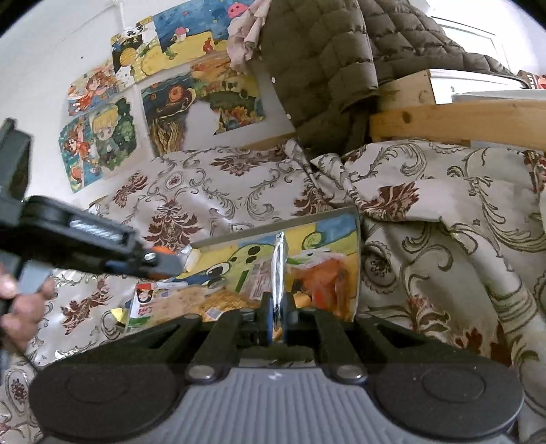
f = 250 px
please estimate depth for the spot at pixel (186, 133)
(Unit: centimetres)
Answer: About 101.4 centimetres.
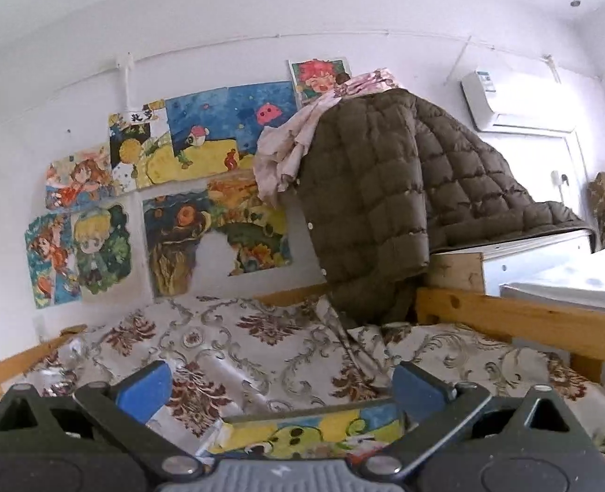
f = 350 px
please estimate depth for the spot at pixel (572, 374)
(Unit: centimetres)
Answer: About 28.7 centimetres.
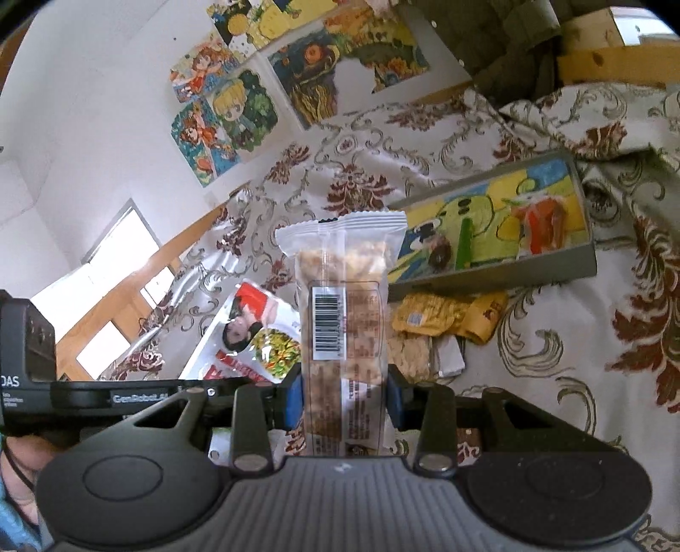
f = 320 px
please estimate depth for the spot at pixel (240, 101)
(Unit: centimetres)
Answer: About 106.1 centimetres.
